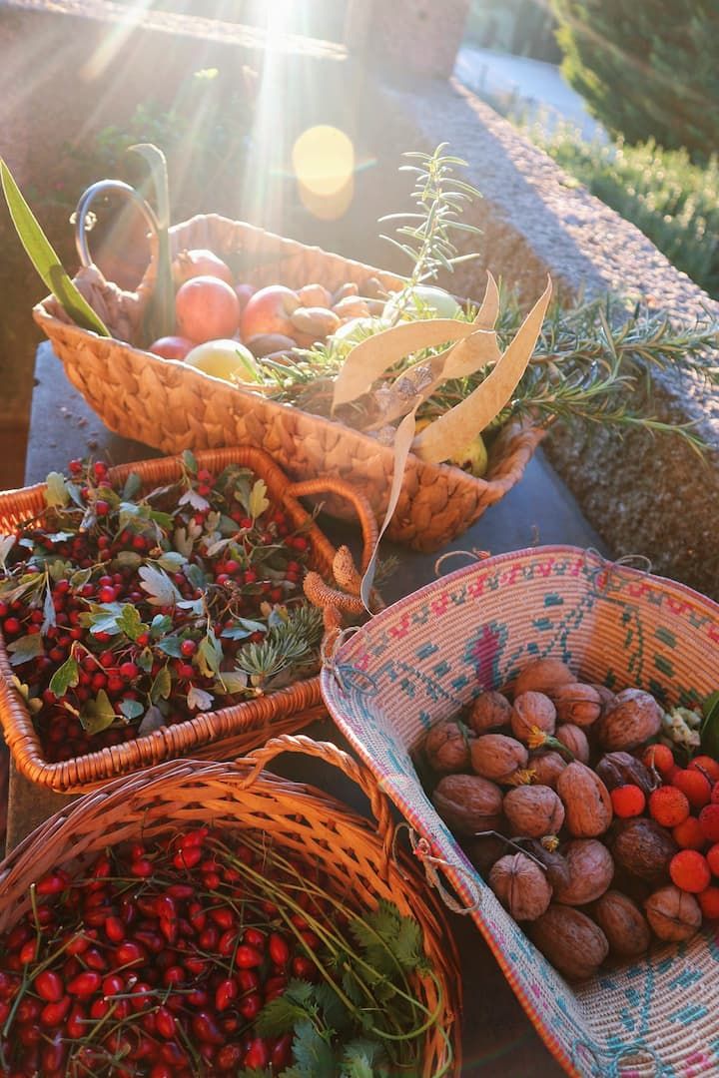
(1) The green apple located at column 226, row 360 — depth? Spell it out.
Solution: seventy-four centimetres
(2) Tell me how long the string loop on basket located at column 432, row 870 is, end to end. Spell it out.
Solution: five centimetres
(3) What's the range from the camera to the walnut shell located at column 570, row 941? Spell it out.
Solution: fifty-four centimetres
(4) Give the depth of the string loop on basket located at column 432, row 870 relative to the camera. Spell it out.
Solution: forty-seven centimetres
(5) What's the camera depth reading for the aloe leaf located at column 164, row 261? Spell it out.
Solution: seventy-nine centimetres
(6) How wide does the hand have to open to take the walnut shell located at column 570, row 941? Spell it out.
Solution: three centimetres
